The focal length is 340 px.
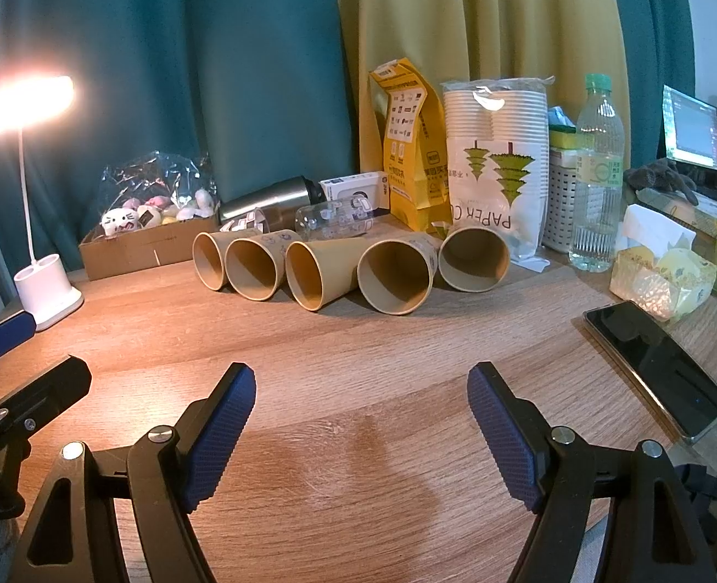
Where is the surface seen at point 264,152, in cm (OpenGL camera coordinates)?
(-16.0, 23.3, -52.2)

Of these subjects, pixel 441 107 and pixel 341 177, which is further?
pixel 341 177

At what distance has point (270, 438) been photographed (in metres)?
0.205

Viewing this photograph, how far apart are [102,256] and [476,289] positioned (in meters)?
0.553

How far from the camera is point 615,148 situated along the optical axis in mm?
267

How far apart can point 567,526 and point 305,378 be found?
22.9 centimetres

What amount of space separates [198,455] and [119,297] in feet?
1.462

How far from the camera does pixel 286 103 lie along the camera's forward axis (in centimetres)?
48.7

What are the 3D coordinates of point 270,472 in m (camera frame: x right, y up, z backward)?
(-0.054, -0.111, -0.182)

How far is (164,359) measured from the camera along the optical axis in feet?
0.923

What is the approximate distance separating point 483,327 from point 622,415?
5.86 inches

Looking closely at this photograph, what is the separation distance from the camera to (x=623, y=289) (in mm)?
278

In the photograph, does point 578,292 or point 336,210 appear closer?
point 578,292

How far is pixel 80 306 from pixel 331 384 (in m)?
0.412

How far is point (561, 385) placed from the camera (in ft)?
0.699

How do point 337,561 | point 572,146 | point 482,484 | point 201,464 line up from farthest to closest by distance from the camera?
point 572,146 > point 482,484 > point 337,561 > point 201,464

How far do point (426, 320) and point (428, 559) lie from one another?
8.46 inches

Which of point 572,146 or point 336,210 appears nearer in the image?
point 572,146

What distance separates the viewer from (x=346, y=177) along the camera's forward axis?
56.3 cm

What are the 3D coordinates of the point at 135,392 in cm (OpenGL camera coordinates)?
(-19.4, -9.0, -23.9)

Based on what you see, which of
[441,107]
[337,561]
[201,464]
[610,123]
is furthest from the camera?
[441,107]

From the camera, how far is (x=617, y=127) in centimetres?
25.8

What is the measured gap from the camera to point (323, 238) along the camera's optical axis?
47.6cm
